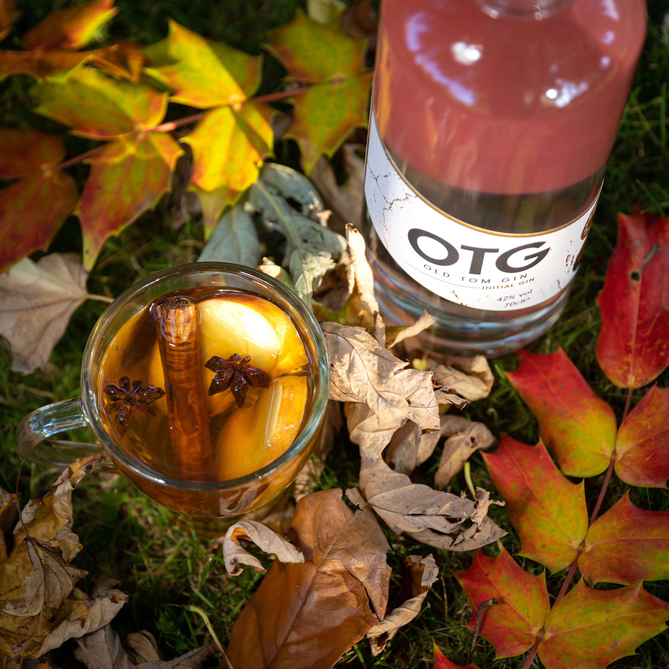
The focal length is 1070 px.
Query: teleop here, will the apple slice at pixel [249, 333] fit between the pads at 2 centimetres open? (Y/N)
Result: N
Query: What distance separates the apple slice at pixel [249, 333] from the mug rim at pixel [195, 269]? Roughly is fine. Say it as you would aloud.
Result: three centimetres
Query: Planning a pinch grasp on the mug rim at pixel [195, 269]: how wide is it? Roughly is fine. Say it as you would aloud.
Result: nine centimetres
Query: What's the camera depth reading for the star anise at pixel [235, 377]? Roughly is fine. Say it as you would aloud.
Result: forty centimetres
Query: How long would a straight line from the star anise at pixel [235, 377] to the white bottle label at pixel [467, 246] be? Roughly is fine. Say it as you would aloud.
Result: ten centimetres
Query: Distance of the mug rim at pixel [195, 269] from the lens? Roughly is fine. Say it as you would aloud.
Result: forty centimetres
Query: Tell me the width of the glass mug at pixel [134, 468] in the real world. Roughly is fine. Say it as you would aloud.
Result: twelve centimetres
